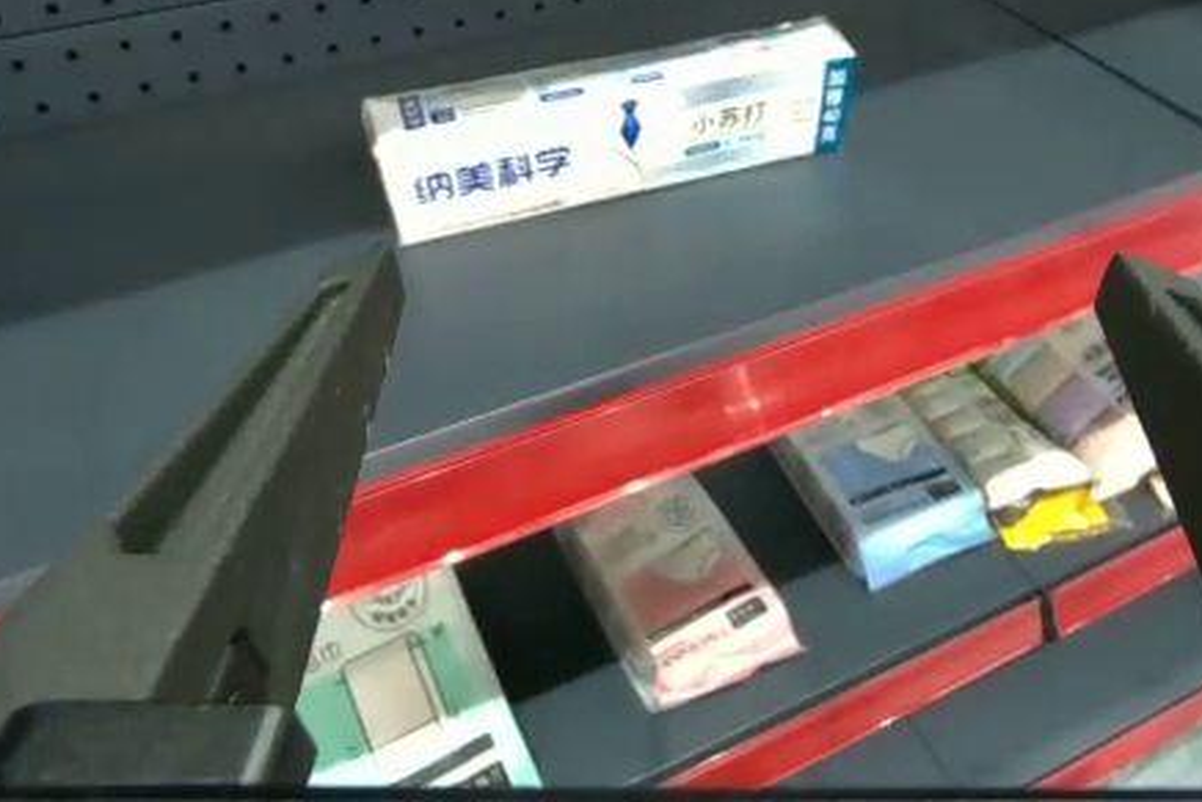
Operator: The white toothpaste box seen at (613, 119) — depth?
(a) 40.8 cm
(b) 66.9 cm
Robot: a
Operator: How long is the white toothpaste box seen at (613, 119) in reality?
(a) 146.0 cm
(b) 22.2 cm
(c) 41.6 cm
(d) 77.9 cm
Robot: b
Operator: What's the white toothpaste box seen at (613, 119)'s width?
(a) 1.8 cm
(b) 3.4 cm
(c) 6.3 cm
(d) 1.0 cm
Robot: c
